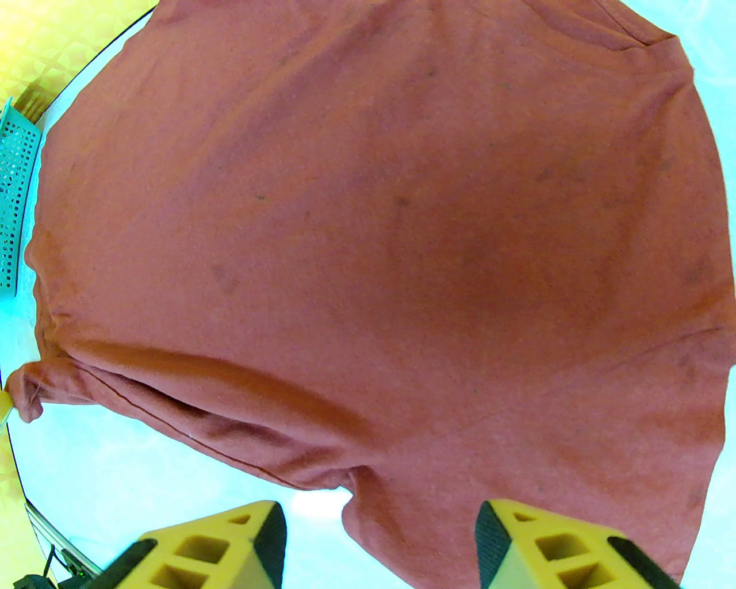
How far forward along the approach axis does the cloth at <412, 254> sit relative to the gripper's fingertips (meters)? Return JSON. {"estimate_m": 0.119}
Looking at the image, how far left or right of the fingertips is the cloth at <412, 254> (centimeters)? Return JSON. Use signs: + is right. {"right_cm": 1.8}
